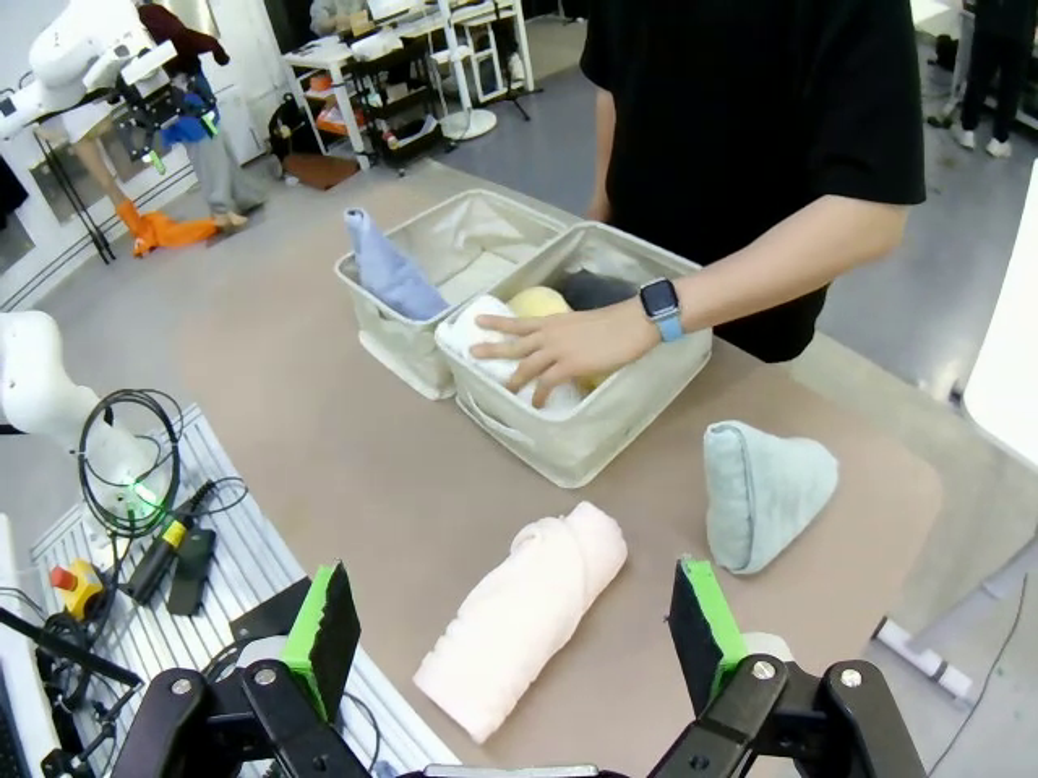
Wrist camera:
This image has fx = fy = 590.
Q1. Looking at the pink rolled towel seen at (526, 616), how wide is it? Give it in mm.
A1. 98

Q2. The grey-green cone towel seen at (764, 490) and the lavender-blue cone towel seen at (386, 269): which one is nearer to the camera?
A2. grey-green cone towel

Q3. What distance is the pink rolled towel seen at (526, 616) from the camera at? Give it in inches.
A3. 19.6

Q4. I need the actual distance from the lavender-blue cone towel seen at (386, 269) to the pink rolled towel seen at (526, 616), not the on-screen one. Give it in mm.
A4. 492

